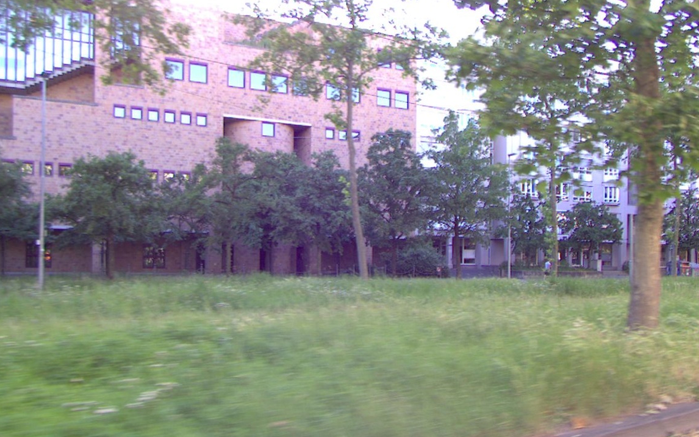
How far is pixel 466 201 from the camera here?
3841 cm

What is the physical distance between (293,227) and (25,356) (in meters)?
26.1

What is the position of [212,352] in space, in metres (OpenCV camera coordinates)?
(-1.17, 1.09, 5.03)

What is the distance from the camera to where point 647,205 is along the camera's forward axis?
333 inches

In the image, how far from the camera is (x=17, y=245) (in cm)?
4393

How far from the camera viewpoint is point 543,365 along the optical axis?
5093 millimetres

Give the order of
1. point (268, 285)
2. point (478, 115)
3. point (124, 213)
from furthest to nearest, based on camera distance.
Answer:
1. point (124, 213)
2. point (268, 285)
3. point (478, 115)

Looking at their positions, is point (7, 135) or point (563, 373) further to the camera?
point (7, 135)

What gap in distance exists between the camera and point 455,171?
40.7m

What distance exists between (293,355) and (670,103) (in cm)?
497

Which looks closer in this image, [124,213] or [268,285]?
[268,285]

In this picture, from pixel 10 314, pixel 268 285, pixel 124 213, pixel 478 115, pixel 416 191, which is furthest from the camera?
pixel 416 191

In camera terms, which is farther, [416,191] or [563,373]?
[416,191]

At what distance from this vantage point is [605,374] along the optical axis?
5683 millimetres

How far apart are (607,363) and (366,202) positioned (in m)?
31.0

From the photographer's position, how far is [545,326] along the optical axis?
7.76 m

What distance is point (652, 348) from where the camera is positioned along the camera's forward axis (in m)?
6.77

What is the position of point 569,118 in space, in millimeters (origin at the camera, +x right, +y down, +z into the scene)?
(2875, -1247, 8052)

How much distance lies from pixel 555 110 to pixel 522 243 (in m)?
46.0

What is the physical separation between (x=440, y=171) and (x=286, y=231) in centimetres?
1322

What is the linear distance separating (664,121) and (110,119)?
4269 cm

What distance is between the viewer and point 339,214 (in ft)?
105

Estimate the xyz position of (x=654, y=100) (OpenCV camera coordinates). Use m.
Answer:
(3.20, -1.18, 6.49)
